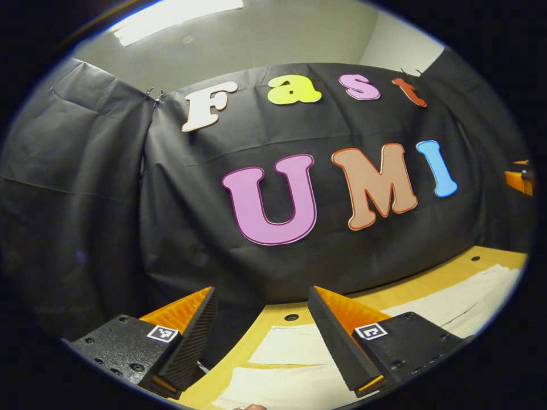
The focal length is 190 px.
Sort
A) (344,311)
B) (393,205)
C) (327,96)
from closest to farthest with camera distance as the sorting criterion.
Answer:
(344,311) < (393,205) < (327,96)

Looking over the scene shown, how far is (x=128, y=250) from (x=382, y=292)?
96.8 centimetres

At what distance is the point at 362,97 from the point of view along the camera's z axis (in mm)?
580

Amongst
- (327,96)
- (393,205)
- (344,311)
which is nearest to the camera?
(344,311)

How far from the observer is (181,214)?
0.61 m

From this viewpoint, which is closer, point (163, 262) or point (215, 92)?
point (163, 262)

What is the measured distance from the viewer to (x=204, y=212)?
0.59 meters

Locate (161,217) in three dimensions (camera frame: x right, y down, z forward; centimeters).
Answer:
(-41.8, 5.3, 58.8)

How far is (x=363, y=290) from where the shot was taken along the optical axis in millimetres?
549

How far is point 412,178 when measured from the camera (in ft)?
1.66

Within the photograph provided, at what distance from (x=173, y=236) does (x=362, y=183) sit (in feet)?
2.23

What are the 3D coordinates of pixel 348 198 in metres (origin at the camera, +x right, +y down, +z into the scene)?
(0.232, -0.024, 0.529)

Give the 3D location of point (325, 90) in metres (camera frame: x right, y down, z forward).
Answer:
(0.229, -0.555, 0.609)

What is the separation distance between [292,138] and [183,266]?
0.66 meters

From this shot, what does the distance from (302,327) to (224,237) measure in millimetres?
434

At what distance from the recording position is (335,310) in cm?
9.5

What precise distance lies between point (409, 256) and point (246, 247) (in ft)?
1.96

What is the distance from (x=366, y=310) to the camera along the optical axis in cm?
8.8

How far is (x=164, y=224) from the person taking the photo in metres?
0.59

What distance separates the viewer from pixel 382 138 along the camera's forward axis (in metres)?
0.54

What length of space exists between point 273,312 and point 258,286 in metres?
0.15

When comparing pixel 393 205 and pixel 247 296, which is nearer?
pixel 393 205
